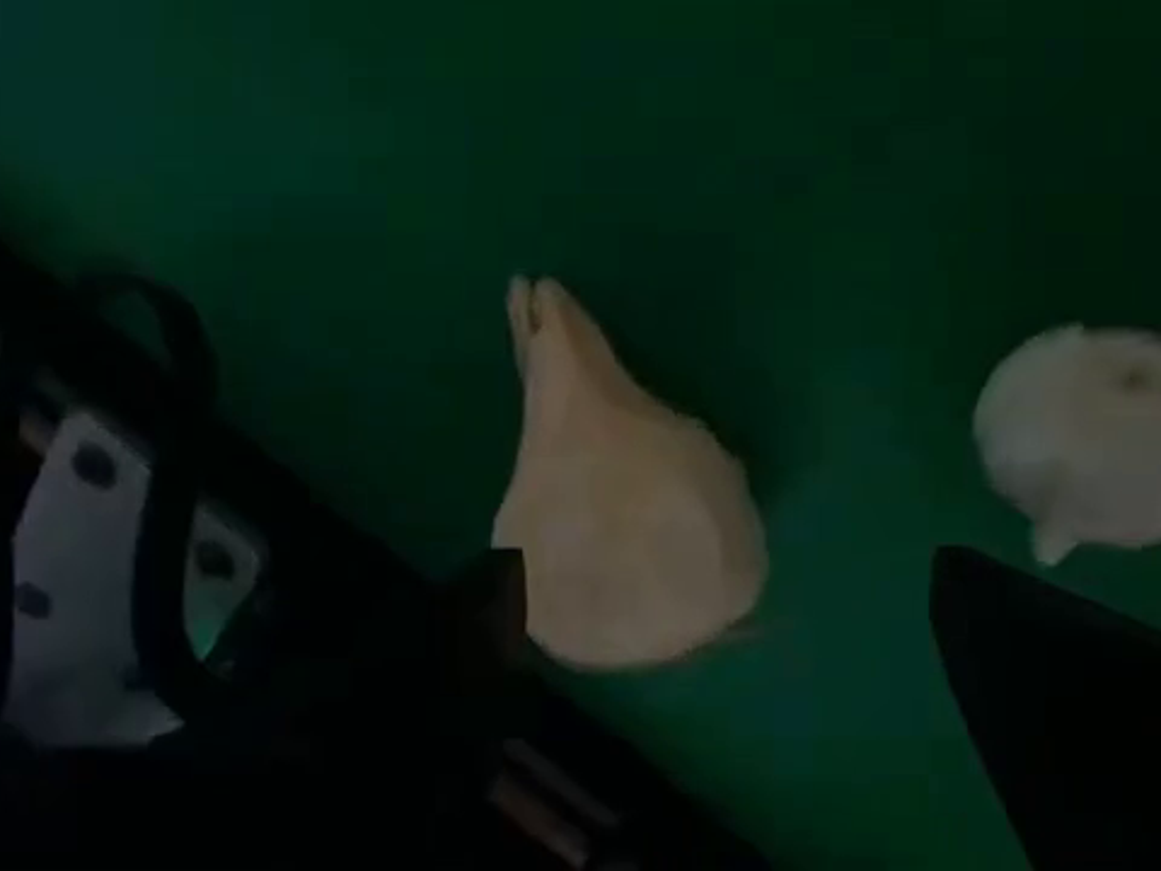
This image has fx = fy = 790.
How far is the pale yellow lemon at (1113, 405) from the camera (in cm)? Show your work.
Real span ≈ 3.4 cm
Edge pixels: (1092, 329), (1153, 543)
Span in the image = √((1153 - 1092)² + (543 - 329)²) = 223 px
Distance from the camera = focal length × real span / span in the image = 790 × 3.4 / 223 = 12.0 cm
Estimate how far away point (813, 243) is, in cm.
13.9
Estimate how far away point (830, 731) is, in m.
0.190
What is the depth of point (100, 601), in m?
0.195
